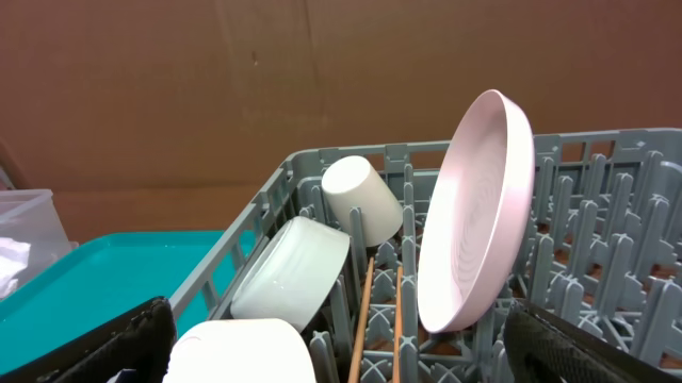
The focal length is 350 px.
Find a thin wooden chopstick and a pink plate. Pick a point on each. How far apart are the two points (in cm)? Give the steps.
Thin wooden chopstick: pixel (368, 278), depth ~ 35.3 cm
Pink plate: pixel (480, 209), depth ~ 27.6 cm
Offset in the image plane ~ 11.2 cm
Depth offset = 35.3 - 27.6 = 7.7 cm
Total distance = sqrt(offset in the image plane**2 + depth offset**2) = sqrt(11.2**2 + 7.7**2) = 13.6 cm
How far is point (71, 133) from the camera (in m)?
0.732
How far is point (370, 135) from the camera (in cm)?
60.7
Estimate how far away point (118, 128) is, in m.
0.699
